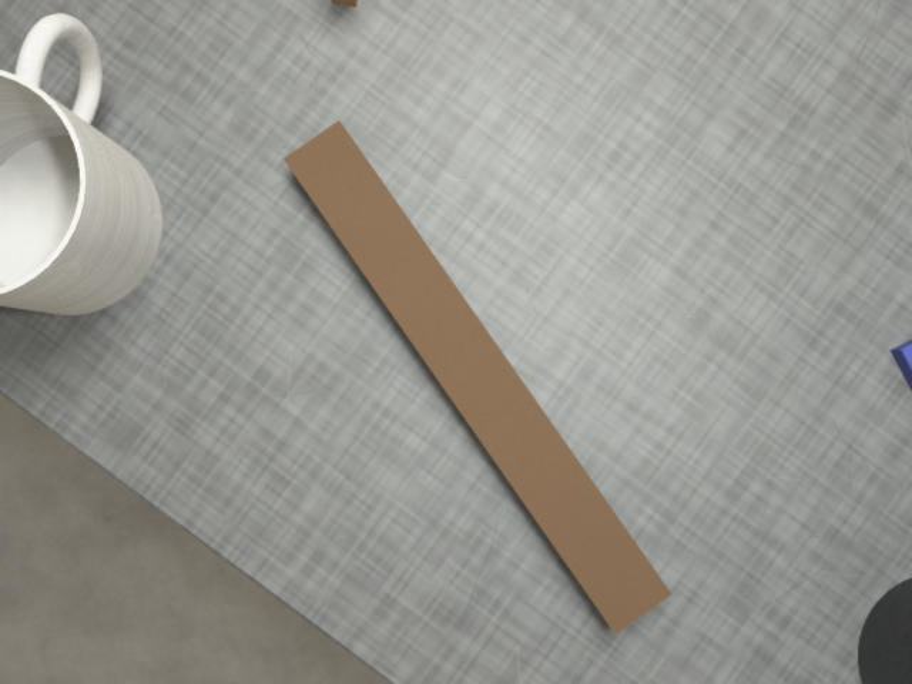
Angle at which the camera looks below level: 88°
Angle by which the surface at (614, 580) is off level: 0°
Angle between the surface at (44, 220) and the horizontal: 0°
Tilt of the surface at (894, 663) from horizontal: 88°
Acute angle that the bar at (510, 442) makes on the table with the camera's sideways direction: 55°
